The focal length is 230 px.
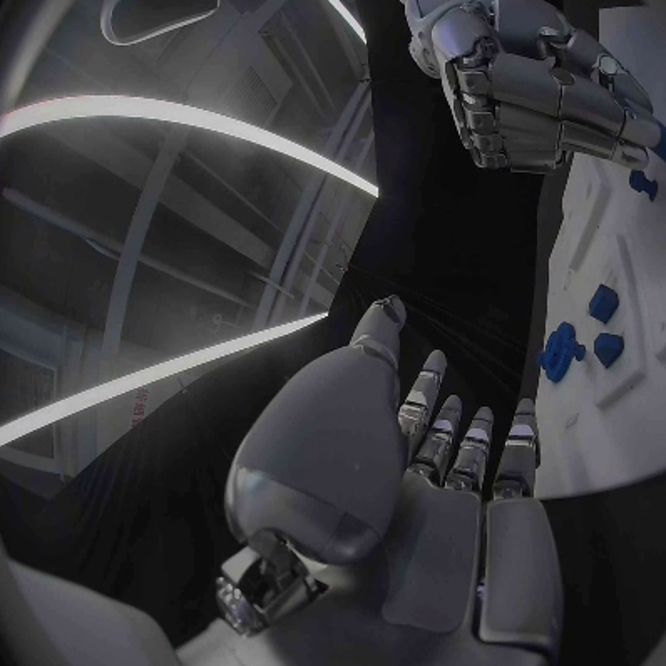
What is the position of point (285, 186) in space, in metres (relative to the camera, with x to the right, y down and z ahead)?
(-0.614, -1.437, 2.558)

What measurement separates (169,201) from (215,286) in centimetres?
85.4

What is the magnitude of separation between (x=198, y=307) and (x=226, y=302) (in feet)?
1.083

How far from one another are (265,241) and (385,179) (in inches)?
61.50

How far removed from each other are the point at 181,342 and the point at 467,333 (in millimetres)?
2736

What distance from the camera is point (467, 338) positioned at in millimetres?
971

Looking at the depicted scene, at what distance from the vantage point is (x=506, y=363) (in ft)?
2.698

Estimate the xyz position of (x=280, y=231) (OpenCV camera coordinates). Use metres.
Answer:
(-0.668, -1.001, 2.683)

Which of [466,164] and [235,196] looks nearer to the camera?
[466,164]

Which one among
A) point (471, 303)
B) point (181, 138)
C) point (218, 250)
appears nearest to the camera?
point (471, 303)

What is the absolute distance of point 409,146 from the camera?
131.1cm

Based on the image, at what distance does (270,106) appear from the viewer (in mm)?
2065

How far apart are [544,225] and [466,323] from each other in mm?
681

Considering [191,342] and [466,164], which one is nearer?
[466,164]

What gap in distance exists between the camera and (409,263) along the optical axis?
134.9 cm

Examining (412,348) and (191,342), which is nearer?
(412,348)

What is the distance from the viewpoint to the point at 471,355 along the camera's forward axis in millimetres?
928

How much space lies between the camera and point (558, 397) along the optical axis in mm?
158

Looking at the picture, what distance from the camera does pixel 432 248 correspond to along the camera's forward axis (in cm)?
127.6

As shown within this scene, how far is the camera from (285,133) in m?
2.325

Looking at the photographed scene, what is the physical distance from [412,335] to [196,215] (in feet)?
6.874

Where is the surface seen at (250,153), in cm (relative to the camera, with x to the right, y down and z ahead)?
(-96.4, -159.6, 216.7)

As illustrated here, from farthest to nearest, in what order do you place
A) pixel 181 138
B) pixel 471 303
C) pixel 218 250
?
1. pixel 218 250
2. pixel 181 138
3. pixel 471 303
